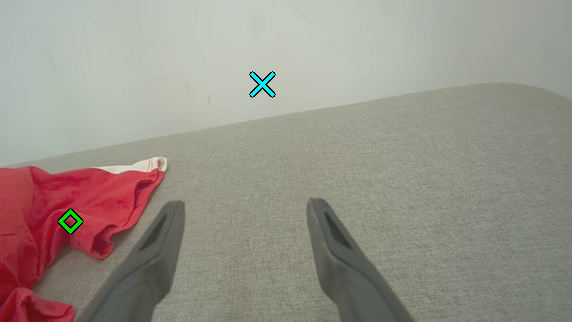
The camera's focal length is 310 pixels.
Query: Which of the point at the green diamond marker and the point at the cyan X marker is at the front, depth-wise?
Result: The point at the green diamond marker.
